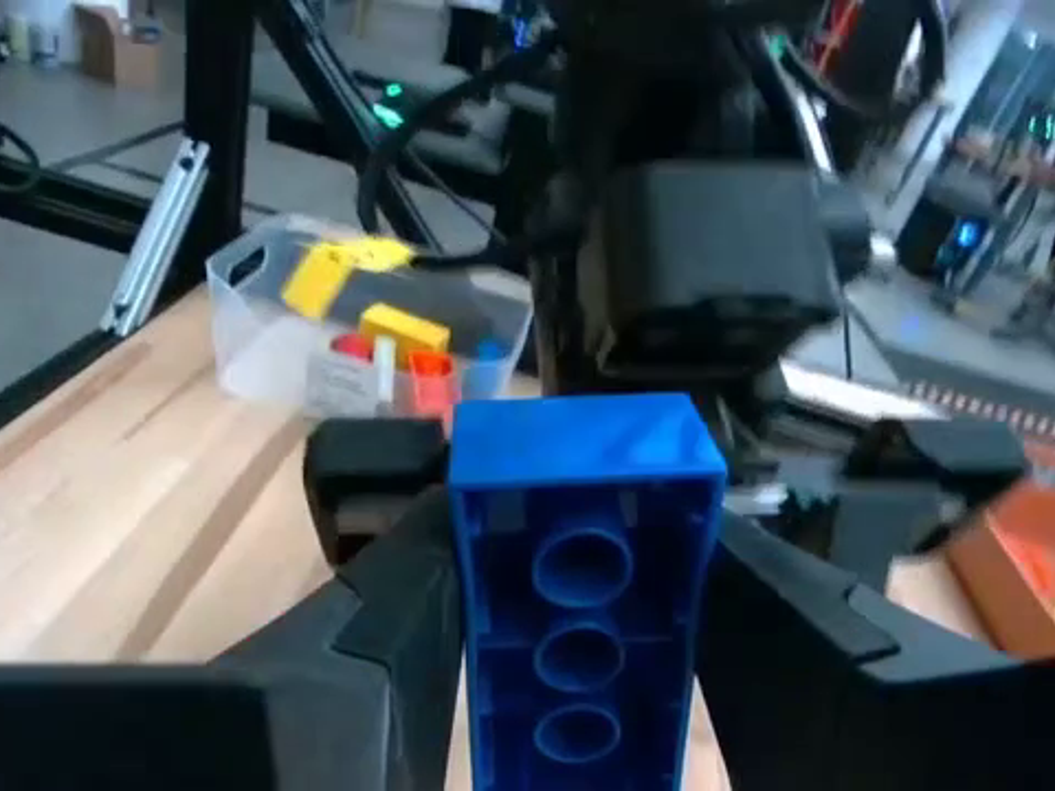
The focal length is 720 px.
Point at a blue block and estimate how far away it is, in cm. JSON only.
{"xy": [587, 475], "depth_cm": 7.9}
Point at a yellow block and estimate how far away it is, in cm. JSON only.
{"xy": [416, 332], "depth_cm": 51.1}
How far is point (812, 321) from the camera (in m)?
0.148
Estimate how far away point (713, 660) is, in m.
0.086
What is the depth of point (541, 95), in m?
0.830
